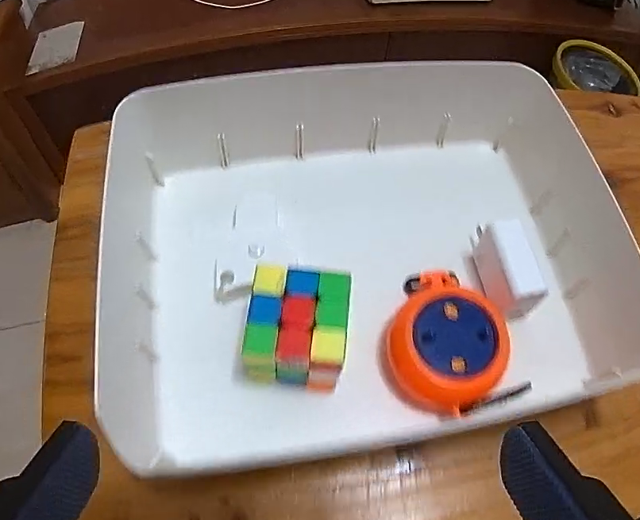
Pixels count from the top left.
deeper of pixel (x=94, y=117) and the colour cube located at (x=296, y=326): pixel (x=94, y=117)
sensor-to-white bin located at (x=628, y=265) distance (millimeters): 254
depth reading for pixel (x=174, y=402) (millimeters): 274
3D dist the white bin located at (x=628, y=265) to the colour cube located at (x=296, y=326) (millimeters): 203
